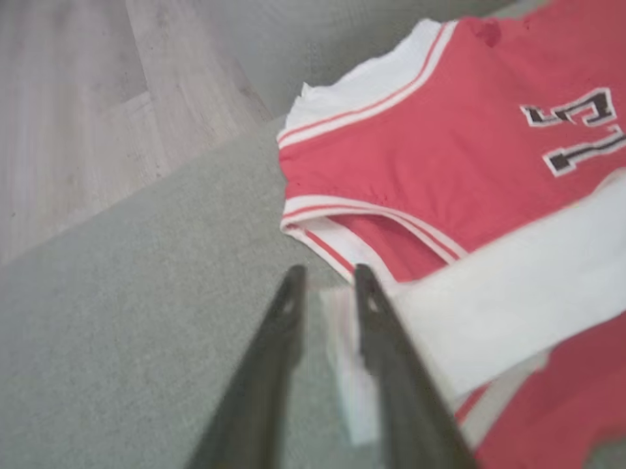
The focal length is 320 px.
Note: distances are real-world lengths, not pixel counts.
I'd like to know the distance between the point at (x=308, y=176) and the point at (x=42, y=185). Roughly is fine.
Answer:
945 mm
Is the separation between the point at (x=172, y=81) and the camera under 600 mm?
Answer:
no
Looking at this photo, would you say the point at (x=125, y=301) is nearer to the camera than the point at (x=62, y=31)?
Answer:
yes
depth check: the point at (x=308, y=176) beyond the point at (x=349, y=44)?
Answer:
no
the depth at the point at (x=42, y=185)? Roughly is fine.
Answer:
833 mm
